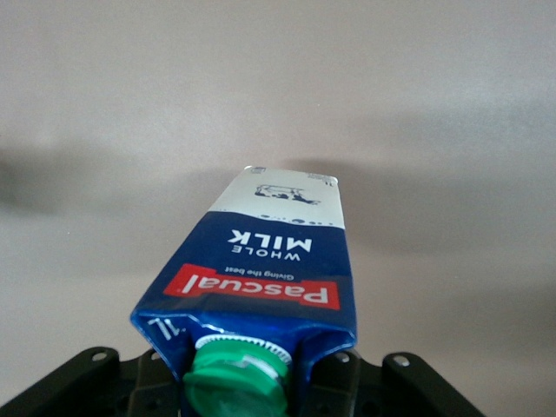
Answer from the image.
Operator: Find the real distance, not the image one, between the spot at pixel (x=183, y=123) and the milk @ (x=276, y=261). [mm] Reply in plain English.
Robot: A string stretched from the spot at pixel (x=183, y=123) to the milk @ (x=276, y=261) would measure 277 millimeters.
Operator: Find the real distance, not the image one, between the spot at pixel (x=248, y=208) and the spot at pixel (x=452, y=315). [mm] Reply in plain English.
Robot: A string stretched from the spot at pixel (x=248, y=208) to the spot at pixel (x=452, y=315) would measure 329 millimeters.
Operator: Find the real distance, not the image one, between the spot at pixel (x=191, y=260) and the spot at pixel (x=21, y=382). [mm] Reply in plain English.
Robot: A string stretched from the spot at pixel (x=191, y=260) to the spot at pixel (x=21, y=382) would measure 499 millimeters.
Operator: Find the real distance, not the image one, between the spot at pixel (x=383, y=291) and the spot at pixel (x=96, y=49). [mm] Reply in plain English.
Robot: A string stretched from the spot at pixel (x=383, y=291) to the spot at pixel (x=96, y=49) would measure 403 millimeters.
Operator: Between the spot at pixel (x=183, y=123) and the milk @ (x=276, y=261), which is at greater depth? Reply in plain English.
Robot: Of the spot at pixel (x=183, y=123) and the milk @ (x=276, y=261), the one sitting further away is the spot at pixel (x=183, y=123).
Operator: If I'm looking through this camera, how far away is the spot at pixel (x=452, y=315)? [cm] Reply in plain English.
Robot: The spot at pixel (x=452, y=315) lies at roughly 38.6 centimeters from the camera.
